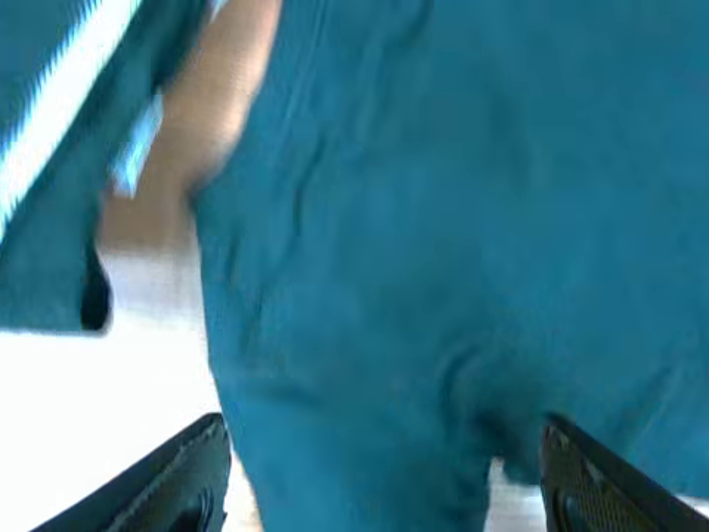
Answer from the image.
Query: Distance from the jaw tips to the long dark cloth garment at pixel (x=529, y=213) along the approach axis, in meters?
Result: ~0.215 meters
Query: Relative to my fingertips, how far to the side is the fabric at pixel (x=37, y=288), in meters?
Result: 0.119 meters to the left
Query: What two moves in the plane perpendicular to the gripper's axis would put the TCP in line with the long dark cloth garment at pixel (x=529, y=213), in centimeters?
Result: 9.0 centimeters to the right and 3.0 centimeters down
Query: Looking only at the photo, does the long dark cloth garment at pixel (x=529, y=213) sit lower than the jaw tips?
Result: no
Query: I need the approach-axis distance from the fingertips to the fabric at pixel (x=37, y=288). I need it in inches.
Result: ~2.8 inches
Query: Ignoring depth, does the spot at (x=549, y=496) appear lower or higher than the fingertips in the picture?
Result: lower
